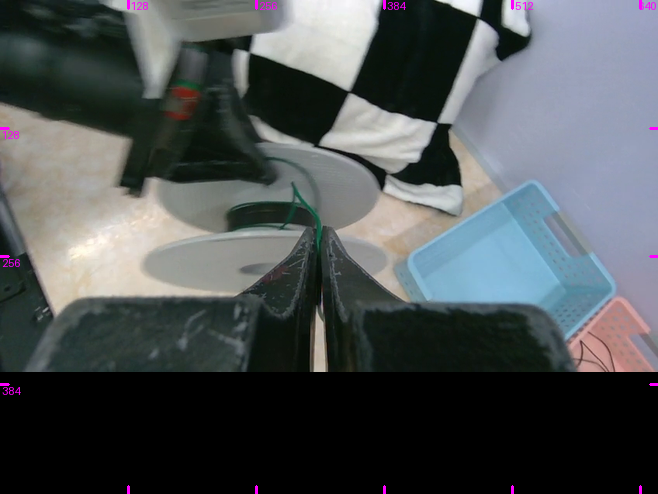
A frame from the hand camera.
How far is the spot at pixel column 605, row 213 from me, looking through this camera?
539 millimetres.
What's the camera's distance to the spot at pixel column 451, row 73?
483 millimetres.
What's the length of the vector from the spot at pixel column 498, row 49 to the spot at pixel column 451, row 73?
120 millimetres.
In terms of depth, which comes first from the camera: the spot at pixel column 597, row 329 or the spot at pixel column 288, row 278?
The spot at pixel column 288, row 278.
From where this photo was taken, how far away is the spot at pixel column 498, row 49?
533 millimetres.
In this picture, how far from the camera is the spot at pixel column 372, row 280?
87 millimetres.
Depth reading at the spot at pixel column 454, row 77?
488 millimetres.
